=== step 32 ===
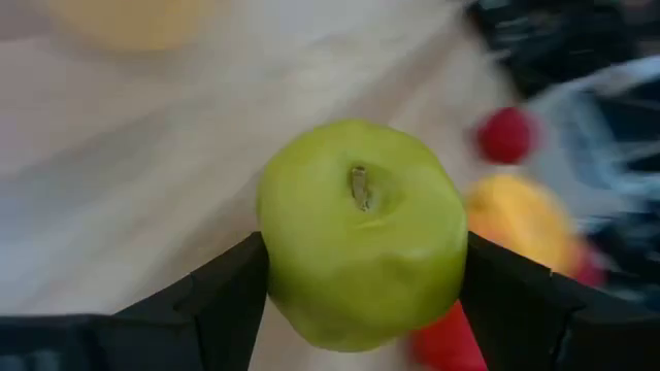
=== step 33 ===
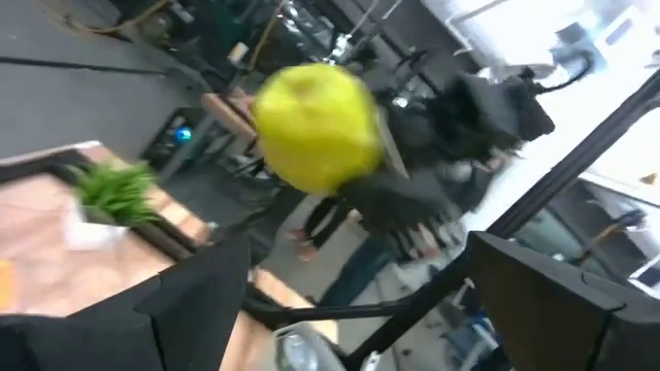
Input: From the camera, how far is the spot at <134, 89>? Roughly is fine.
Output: 315 cm
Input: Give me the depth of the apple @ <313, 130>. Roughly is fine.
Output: 18 cm
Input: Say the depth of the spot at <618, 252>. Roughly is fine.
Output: 460 cm
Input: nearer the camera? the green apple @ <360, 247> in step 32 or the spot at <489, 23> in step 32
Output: The green apple @ <360, 247> in step 32
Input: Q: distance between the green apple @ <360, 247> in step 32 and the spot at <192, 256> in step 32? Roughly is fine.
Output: 9 cm
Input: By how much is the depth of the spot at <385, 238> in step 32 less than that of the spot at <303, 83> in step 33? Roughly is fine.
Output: 10 cm
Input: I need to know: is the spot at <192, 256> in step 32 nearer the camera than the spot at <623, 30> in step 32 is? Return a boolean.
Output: True
